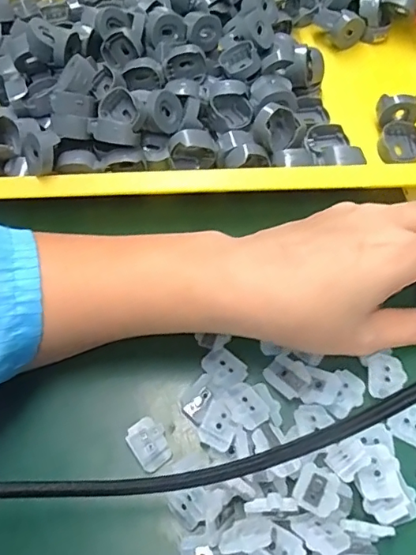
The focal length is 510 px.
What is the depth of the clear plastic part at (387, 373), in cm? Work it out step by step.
Edge pixels: (382, 352), (382, 399)
True span ≈ 2.2 cm
Span in the image = 399 - 352 = 47 px
Distance = focal length * true span / span in the image = 510 * 2.2 / 47 = 23.9 cm
